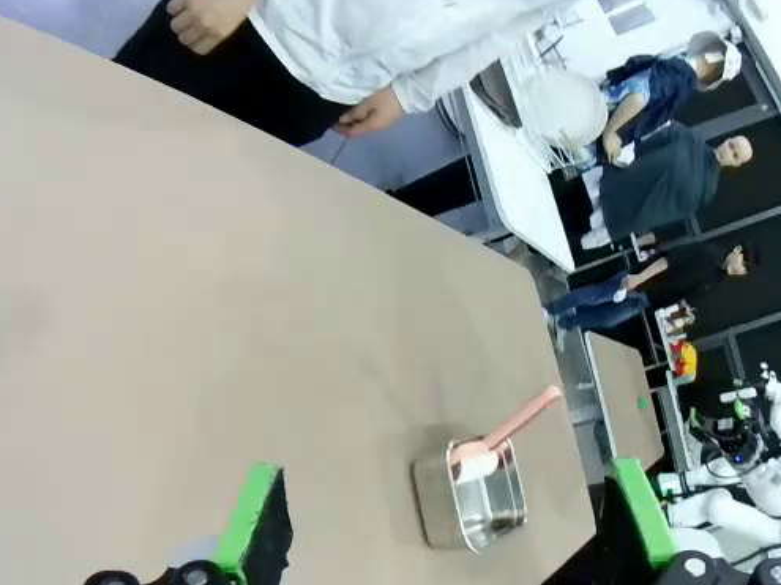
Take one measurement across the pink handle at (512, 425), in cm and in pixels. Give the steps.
Real span ≈ 10.7 cm
Opposite edges: (486, 446), (558, 389)
Span in pixels = √((558 - 486)² + (446 - 389)²) = 92 px
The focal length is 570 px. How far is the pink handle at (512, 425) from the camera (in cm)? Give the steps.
Distance from the camera = focal length × real span / span in pixels = 570 × 10.7 / 92 = 66.3 cm
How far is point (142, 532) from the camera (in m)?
0.323
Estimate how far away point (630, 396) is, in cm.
242.0
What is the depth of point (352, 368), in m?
0.588
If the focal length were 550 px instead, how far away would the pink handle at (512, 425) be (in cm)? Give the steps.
Distance from the camera = focal length × real span / span in pixels = 550 × 10.7 / 92 = 64.0 cm
